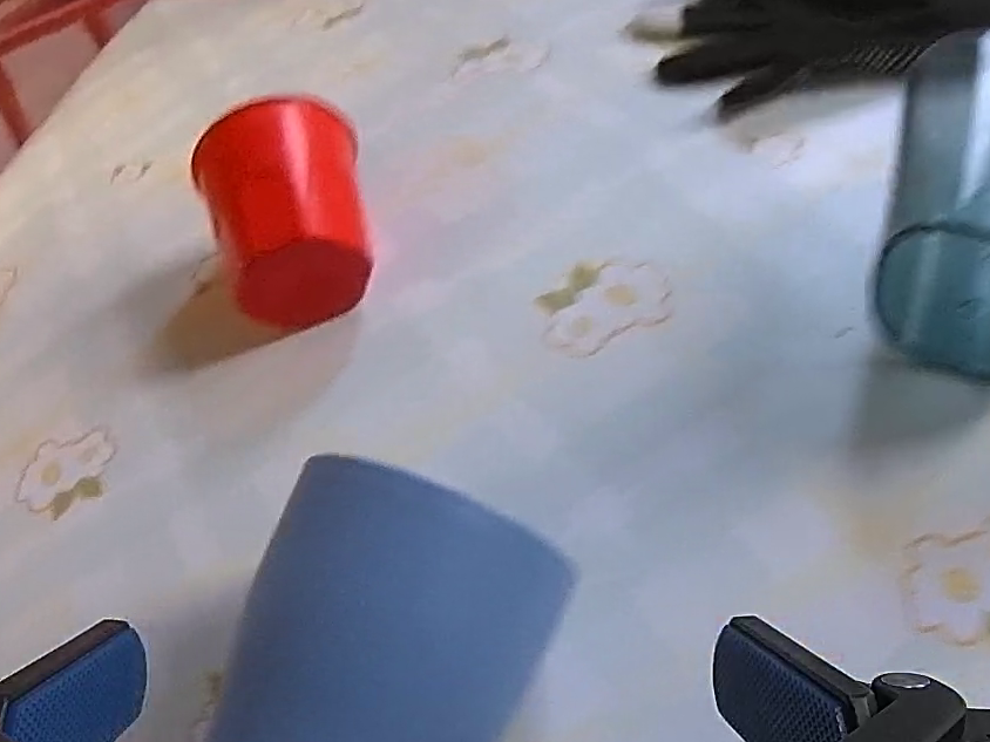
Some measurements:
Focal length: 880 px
With only the camera's flash lighting them and equally reflective surfaces, which should I tell someone will look dimmer, the red cup seen at (x=290, y=224) or the teal tumbler seen at (x=982, y=212)?
Options: the red cup | the teal tumbler
the red cup
If a detector's box for the black gloves seen at (x=835, y=25) landed squarely on the red cup seen at (x=290, y=224), is the box displaced to the left or right of where it belongs?
Options: left | right
left
From the viewpoint of someone facing the lens, which side is the black gloves seen at (x=835, y=25) on when compared to the blue cup seen at (x=384, y=658), right or left?
Options: right | left
left
For the red cup seen at (x=290, y=224) to come late in a sideways sweep across the picture, which side should the sweep start on, right or left?
Options: right | left
right
Ranked by vertical place in the image, with rank 1 nearest the top edge, which of the blue cup seen at (x=384, y=658) or the teal tumbler seen at (x=982, y=212) has the higher-numbered rank?
Options: the teal tumbler | the blue cup
the blue cup
Of two statements, 'the teal tumbler seen at (x=982, y=212) is left of the centre' and 'the teal tumbler seen at (x=982, y=212) is right of the centre', which is false, the second or the first?
Options: the first | the second
the first
